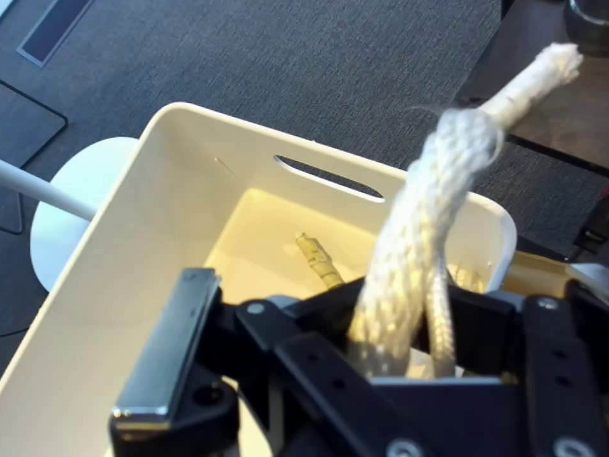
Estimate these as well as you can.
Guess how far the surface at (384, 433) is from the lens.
7.2 cm
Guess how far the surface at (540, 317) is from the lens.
11.1 cm
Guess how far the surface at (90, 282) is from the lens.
38.9 cm
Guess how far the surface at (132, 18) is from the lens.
181.2 cm
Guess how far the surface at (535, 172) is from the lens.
113.9 cm
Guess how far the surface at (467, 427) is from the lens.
8.3 cm
